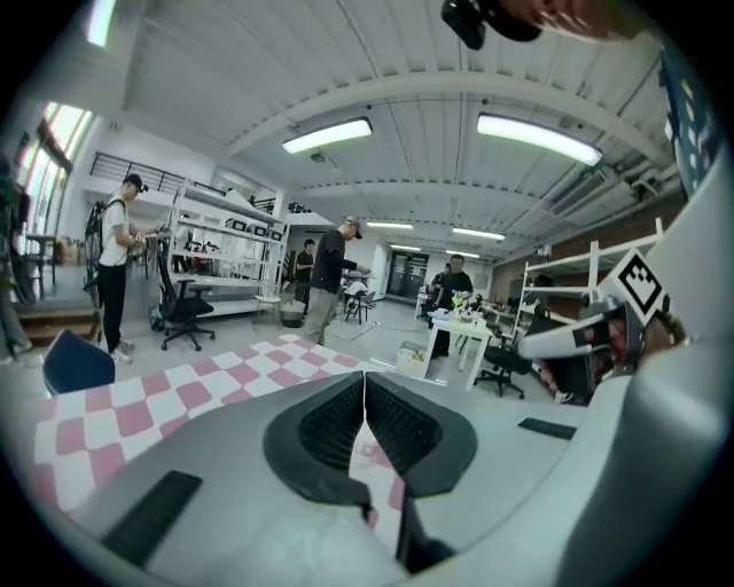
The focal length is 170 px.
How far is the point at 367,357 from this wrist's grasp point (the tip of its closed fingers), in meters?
2.35

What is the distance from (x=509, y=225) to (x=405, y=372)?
4.10 meters

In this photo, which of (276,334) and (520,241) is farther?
(520,241)

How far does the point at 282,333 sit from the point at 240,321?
79.5cm

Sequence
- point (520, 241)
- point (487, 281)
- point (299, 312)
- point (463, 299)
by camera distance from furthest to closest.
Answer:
point (487, 281) → point (520, 241) → point (299, 312) → point (463, 299)

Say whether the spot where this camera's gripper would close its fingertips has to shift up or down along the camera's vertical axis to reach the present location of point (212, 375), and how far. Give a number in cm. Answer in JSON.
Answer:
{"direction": "down", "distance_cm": 15.7}

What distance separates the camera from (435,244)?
5011mm

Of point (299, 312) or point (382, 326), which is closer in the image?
point (299, 312)

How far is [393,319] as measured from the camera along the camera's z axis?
476.9cm

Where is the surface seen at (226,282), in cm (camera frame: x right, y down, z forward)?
(-219.6, -11.6, 234.1)

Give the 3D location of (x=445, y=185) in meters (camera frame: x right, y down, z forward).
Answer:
(1.386, -1.793, 2.541)

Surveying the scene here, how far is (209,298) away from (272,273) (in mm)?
1358

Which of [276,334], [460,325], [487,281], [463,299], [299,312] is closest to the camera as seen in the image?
[460,325]

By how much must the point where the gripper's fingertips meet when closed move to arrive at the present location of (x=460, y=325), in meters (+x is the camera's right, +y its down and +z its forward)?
(0.960, 0.302, 1.489)

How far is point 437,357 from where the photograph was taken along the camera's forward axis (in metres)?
2.53

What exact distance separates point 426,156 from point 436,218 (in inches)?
92.95

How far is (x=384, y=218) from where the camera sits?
492.8cm

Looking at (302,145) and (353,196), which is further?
(353,196)

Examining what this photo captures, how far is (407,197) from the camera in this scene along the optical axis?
11.129ft

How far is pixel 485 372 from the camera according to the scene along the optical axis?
1957 millimetres

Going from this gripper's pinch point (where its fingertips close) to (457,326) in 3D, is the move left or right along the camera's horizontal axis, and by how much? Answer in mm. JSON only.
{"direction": "right", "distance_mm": 905}

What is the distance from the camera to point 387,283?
5609 mm

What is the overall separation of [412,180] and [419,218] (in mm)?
1783

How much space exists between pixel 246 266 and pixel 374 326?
4.32m

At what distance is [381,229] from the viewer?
17.474 feet

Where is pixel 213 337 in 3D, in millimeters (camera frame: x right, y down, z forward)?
(-1863, 594, 1712)

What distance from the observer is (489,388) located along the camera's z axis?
66.49 inches
